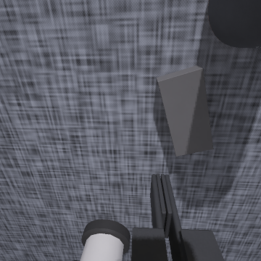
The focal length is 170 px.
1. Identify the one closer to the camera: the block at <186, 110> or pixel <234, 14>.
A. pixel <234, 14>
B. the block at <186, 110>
A
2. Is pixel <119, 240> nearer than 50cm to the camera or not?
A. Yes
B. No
A
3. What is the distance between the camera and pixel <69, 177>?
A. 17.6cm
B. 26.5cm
B
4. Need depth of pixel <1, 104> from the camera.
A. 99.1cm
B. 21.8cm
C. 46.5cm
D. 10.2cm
B
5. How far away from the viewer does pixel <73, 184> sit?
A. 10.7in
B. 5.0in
A
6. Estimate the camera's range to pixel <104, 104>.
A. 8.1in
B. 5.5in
A
